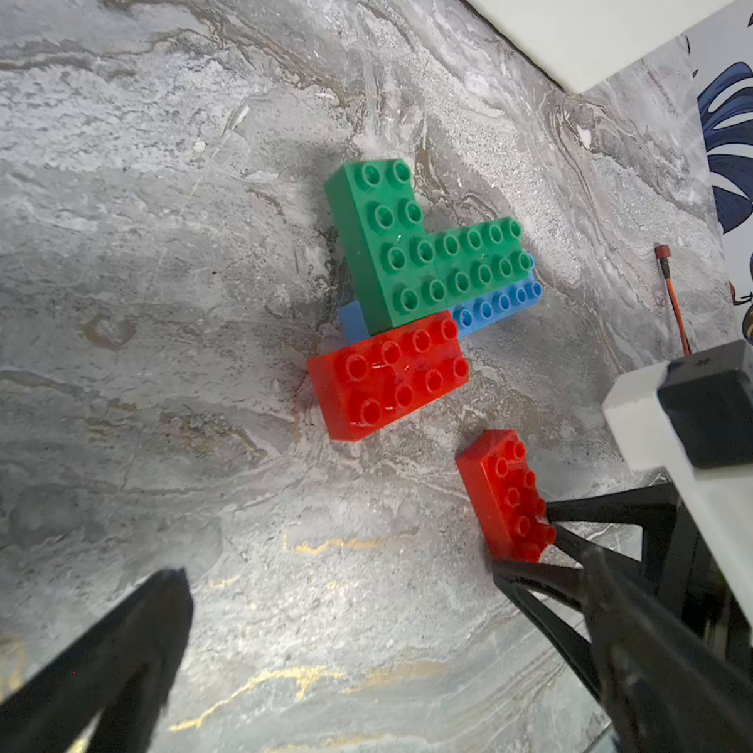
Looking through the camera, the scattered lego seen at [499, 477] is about 21.8 centimeters away.
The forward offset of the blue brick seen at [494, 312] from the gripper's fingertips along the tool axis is 15.3 centimeters.
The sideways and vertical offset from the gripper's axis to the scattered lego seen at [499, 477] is 5.8 centimeters to the right and 6.2 centimeters down.
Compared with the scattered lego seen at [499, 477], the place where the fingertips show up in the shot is lower.
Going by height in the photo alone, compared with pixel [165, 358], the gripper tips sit lower.
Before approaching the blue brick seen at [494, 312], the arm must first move 5.9 centimeters to the right and 0.5 centimeters up.
